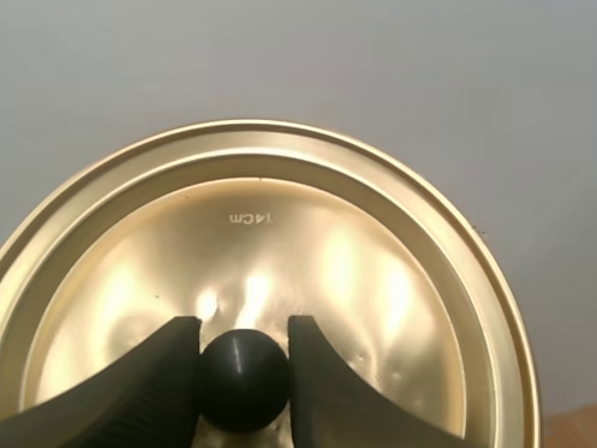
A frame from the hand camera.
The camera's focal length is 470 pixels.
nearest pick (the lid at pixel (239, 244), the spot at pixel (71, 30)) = lid at pixel (239, 244)
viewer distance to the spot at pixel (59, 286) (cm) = 14.3
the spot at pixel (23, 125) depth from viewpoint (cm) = 28.6
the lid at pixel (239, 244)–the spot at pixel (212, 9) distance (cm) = 18.4
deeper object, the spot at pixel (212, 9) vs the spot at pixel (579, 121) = spot at pixel (579, 121)
